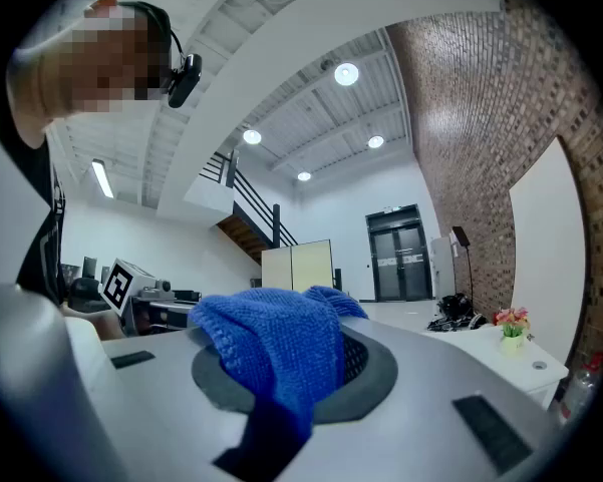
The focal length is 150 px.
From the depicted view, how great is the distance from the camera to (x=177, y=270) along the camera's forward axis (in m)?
3.001

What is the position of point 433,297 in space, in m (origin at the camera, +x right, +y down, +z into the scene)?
(4.153, 1.780, 3.753)

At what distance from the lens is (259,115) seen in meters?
3.888

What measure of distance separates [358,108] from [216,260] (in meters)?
6.340

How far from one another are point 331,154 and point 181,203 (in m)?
5.768

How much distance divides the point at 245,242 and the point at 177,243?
1.881 m

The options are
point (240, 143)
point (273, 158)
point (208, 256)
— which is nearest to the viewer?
point (208, 256)

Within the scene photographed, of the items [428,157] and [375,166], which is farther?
[375,166]

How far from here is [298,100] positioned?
137.57 inches

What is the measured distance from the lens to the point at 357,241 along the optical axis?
18.071 ft

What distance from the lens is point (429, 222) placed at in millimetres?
4138

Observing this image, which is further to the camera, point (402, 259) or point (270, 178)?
point (270, 178)

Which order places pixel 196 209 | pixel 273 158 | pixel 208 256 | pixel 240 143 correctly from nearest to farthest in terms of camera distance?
pixel 196 209 < pixel 208 256 < pixel 240 143 < pixel 273 158

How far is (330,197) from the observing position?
6.369 m

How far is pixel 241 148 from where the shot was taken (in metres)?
4.986

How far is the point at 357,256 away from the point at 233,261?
427.3 cm

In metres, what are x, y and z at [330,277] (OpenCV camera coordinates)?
(0.518, 0.644, 2.645)

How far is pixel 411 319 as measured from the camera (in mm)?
2737

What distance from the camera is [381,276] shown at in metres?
4.935

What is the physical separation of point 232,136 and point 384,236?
6.540m

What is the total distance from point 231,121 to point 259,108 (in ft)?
13.153

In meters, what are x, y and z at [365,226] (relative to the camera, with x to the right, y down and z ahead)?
(2.391, -0.517, 5.404)
